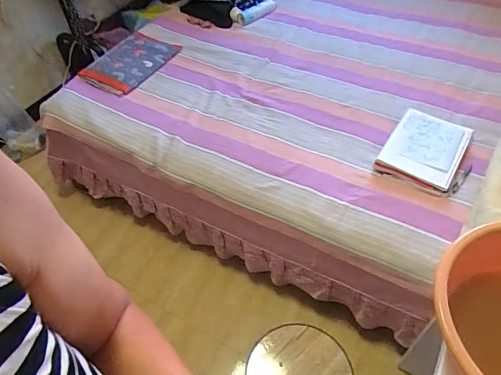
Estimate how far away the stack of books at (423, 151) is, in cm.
123.7
